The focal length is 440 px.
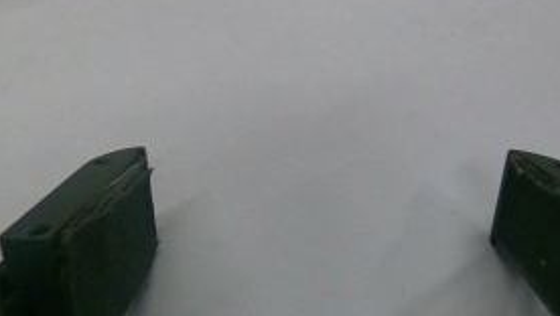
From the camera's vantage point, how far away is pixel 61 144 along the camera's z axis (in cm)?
12.2

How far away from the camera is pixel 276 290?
9.5cm

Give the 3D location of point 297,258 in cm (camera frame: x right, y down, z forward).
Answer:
(0.4, 2.3, 10.0)

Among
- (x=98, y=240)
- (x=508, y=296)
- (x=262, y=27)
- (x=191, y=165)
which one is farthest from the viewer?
(x=262, y=27)

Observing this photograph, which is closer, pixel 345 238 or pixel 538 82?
pixel 345 238

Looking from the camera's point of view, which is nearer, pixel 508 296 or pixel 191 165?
pixel 508 296

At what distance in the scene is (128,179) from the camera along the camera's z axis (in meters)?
0.080

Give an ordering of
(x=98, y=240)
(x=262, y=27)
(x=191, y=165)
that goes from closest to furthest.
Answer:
(x=98, y=240)
(x=191, y=165)
(x=262, y=27)

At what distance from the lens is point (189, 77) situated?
136mm

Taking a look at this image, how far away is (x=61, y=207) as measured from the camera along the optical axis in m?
0.066

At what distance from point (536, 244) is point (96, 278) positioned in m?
0.073

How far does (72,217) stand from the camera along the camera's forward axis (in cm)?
6.3

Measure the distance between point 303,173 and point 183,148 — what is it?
3.3cm

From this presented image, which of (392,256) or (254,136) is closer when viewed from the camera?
(392,256)

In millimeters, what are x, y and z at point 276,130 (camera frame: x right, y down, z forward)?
(-1, -7, 123)

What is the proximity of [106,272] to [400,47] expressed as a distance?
0.113 metres

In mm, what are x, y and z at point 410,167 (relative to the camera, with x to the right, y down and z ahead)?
(35, 3, 115)

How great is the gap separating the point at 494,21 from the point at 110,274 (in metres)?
0.146

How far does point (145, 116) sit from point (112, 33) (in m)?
0.041

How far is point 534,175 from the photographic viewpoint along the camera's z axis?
7.5 cm

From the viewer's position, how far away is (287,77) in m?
0.136

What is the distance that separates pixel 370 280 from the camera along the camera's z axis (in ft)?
0.316

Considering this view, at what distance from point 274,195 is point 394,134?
0.038 meters
